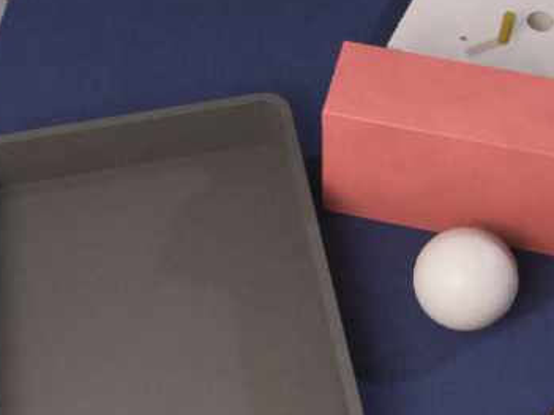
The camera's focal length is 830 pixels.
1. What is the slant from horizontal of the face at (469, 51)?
0°
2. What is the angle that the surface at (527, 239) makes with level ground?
90°
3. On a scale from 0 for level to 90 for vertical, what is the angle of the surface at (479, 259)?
9°
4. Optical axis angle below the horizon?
57°
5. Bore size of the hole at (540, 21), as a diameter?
2.1 cm
